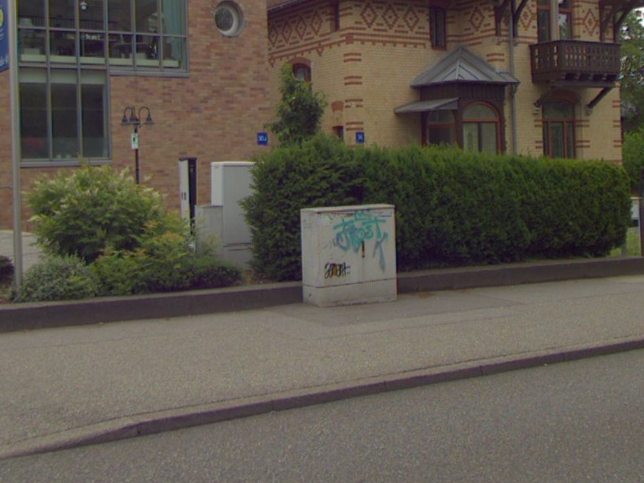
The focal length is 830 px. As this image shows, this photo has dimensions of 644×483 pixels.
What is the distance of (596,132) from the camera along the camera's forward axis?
27736 mm

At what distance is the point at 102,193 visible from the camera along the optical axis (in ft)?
31.1

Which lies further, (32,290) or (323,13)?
(323,13)

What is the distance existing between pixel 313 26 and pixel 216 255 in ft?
50.0

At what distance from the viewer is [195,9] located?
66.2 ft

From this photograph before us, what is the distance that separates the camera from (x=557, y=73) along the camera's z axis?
2485 cm

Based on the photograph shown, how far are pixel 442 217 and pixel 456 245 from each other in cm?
54

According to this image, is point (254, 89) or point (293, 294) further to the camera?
point (254, 89)

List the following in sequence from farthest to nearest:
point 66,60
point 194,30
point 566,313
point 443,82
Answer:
point 443,82 → point 194,30 → point 66,60 → point 566,313

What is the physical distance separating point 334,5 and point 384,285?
15.4 m

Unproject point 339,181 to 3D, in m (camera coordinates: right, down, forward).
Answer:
(0.20, -0.74, 10.44)

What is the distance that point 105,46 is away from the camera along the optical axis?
18.9 m

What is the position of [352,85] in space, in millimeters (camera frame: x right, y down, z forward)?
(822, -4249, 23362)

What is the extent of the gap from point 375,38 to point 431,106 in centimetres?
259

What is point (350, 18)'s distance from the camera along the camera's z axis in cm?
2318

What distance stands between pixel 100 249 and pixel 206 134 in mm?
12267

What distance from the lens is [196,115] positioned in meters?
20.4

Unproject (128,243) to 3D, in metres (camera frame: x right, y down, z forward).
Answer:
(-2.28, 0.03, 9.55)

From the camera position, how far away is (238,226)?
1156 cm

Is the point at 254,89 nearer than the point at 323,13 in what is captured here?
Yes

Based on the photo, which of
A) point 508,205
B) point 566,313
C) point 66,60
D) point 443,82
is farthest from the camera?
point 443,82

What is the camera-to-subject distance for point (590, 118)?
27.5 m

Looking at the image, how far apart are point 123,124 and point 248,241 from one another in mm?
9379
